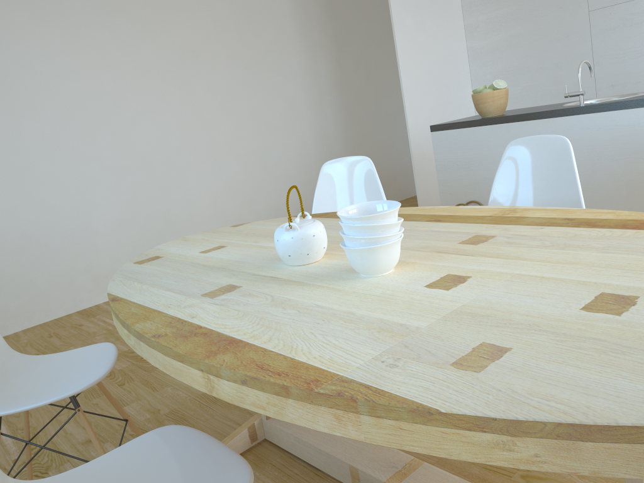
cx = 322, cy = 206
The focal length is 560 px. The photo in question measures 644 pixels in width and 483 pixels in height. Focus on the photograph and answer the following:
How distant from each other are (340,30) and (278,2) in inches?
32.3

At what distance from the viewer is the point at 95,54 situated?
14.0ft

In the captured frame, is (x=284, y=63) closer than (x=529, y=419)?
No

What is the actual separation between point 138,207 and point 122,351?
158 cm

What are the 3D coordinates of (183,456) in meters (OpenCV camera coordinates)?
(-0.29, 0.53, 1.18)

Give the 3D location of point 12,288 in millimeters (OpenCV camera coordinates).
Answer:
(-2170, 574, 3900)

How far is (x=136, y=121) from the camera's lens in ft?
14.7

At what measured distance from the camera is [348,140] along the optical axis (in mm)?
5979

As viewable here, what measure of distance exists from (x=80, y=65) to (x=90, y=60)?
0.08m

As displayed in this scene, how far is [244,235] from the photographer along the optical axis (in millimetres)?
2086

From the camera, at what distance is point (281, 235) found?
149cm

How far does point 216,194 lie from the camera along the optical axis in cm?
494

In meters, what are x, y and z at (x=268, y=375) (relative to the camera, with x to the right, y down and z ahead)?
(-0.08, 0.27, 0.88)

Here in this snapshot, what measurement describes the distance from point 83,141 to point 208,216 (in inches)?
47.6

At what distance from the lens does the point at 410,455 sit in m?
1.80

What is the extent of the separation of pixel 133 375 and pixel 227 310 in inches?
73.2

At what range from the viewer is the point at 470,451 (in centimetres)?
69

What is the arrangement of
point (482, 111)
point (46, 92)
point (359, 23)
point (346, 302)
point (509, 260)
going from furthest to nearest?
point (359, 23), point (46, 92), point (482, 111), point (509, 260), point (346, 302)

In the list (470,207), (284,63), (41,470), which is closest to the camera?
(470,207)

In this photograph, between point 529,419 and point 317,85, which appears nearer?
point 529,419

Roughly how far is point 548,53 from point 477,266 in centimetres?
387

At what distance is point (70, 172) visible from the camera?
4.15m

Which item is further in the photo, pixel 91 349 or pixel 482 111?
pixel 482 111
